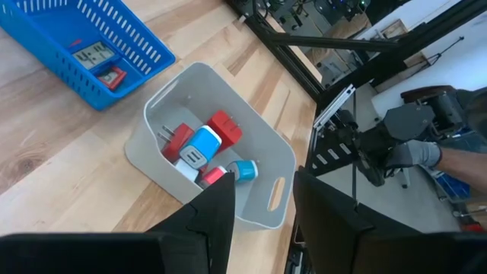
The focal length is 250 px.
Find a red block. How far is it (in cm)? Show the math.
Position in the image: (221, 122)
Edges: (214, 116), (231, 145)
Span in the image = √((231 − 214)² + (145 − 116)²) = 34 px
Actual span ≈ 4.5 cm
Distance = focal length × actual span ÷ span in the image = 250 × 4.5 ÷ 34 = 33.1 cm
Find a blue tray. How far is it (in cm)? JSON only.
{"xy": [58, 27], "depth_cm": 29.0}
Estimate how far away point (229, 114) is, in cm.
35.3
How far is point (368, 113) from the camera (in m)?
4.17
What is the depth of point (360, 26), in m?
1.77
